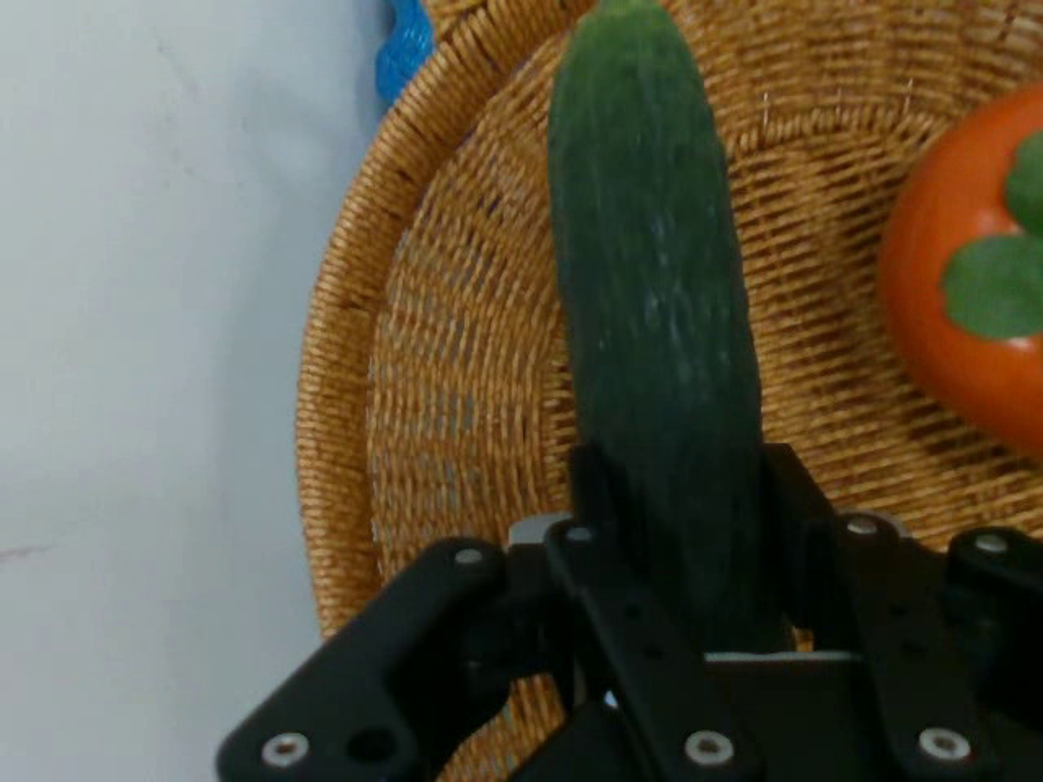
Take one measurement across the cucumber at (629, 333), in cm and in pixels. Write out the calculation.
Real size ≈ 3.4 cm
Endpoints: (567, 342), (746, 317)
Apparent size = √((746 − 567)² + (342 − 317)²) = 181 px
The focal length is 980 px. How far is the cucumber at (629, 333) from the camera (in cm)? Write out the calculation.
Distance = focal length × real size / apparent size = 980 × 3.4 / 181 = 18.4 cm
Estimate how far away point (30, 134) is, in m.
0.361
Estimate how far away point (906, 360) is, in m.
0.224
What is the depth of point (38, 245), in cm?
35.8
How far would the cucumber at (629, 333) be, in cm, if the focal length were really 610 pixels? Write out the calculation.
Distance = focal length × real size / apparent size = 610 × 3.4 / 181 = 11.5 cm
